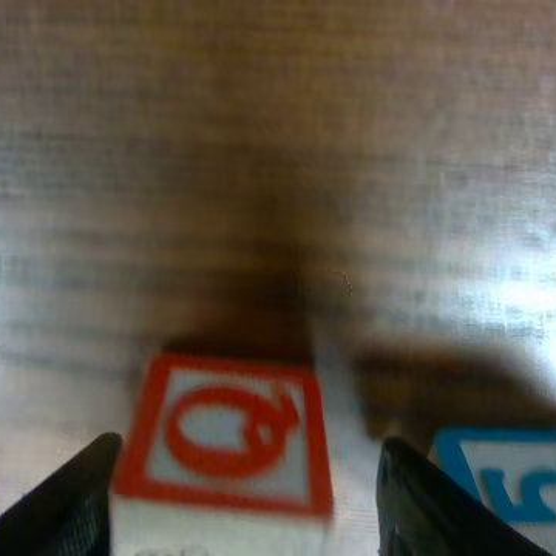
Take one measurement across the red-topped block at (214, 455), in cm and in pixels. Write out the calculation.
Actual span ≈ 3.0 cm
Edges: (122, 455), (326, 455)
Span in the image = 326 − 122 = 204 px
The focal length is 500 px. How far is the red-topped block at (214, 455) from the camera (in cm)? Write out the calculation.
Distance from the camera = focal length × actual span / span in the image = 500 × 3.0 / 204 = 7.4 cm
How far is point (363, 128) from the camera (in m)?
0.07
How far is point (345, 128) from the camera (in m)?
0.07
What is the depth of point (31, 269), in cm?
8.3
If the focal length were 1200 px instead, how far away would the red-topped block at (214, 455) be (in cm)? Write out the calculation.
Distance from the camera = focal length × actual span / span in the image = 1200 × 3.0 / 204 = 17.6 cm
